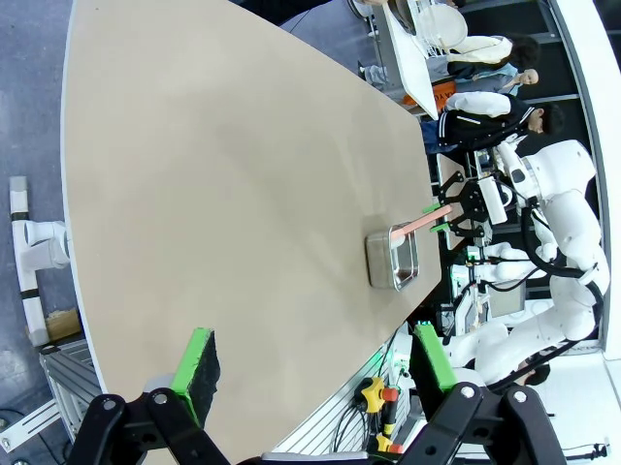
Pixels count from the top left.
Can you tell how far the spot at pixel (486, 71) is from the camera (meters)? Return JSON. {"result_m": 2.575}
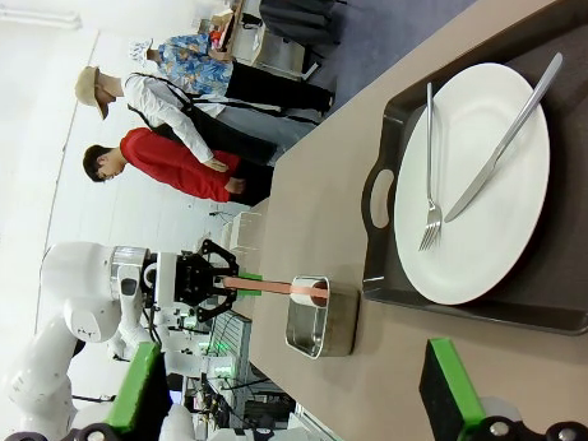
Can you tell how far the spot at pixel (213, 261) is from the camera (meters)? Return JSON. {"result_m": 0.720}
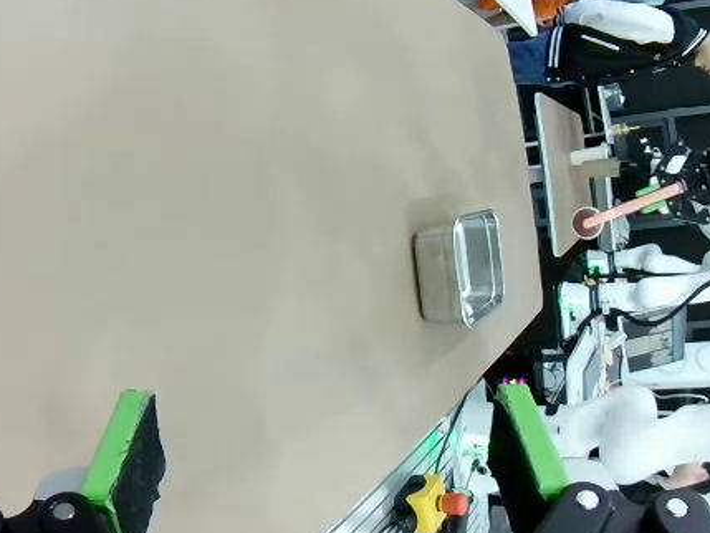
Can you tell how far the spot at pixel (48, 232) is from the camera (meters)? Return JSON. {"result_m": 0.286}
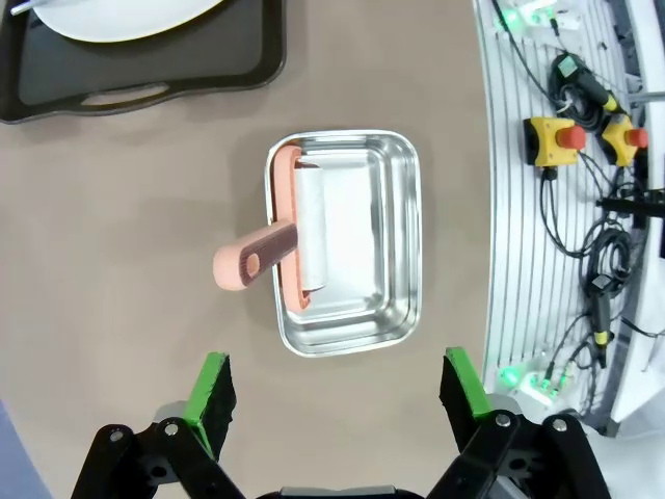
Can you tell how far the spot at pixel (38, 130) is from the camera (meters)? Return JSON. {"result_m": 0.266}
